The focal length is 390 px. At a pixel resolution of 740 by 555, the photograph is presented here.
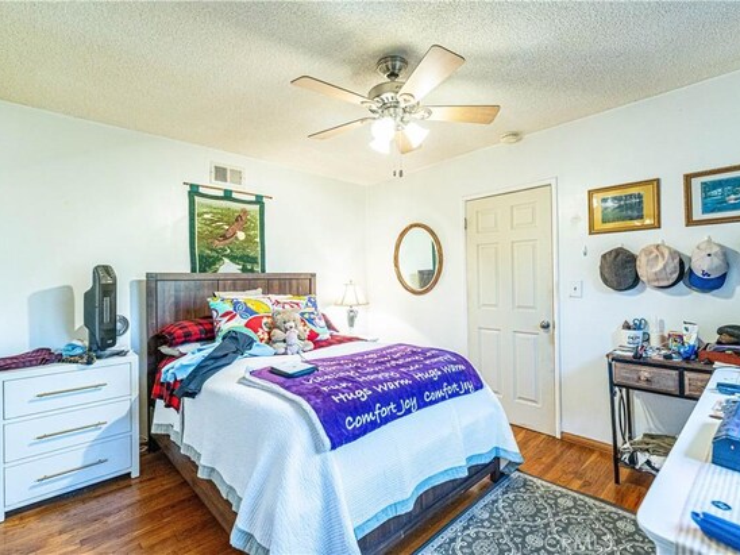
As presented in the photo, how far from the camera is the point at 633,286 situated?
259cm

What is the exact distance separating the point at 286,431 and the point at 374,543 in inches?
26.0

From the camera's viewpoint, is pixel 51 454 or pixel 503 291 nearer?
pixel 51 454

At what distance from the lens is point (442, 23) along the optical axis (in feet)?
5.80

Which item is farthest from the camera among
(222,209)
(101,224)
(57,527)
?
(222,209)

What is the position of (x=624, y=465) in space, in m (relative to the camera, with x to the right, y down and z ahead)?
(1.56, 1.15, 2.31)

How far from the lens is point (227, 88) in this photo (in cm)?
239

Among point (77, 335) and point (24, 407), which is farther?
point (77, 335)

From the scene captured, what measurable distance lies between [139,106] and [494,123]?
2490 millimetres

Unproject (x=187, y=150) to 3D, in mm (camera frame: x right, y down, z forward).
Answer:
(-1537, -1070, 3356)

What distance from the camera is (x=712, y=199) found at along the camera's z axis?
2271 mm

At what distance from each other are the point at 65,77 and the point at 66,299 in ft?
4.70

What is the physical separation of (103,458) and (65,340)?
2.86 feet

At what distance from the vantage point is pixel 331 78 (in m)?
2.27

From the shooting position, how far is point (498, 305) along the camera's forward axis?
3429 millimetres

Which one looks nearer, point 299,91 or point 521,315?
point 299,91

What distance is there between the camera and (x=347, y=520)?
151 centimetres

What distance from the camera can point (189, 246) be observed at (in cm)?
336

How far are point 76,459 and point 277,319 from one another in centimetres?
141

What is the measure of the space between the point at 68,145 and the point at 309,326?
2108 mm

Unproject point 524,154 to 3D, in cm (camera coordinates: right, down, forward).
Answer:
(130, -103, 320)

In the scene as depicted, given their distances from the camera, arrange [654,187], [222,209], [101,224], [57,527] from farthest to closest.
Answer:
1. [222,209]
2. [101,224]
3. [654,187]
4. [57,527]

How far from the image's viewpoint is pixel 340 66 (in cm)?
214
